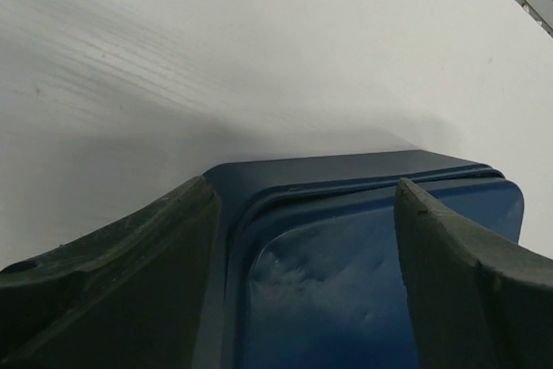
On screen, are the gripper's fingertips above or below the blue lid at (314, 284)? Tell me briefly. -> In the picture, the gripper's fingertips are above the blue lid at (314, 284).
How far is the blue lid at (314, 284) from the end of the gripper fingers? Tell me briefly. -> From the end effector fingertips to the blue lid at (314, 284) it is 5.2 cm.
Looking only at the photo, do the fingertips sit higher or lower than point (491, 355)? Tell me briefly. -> The fingertips are higher in the photo.
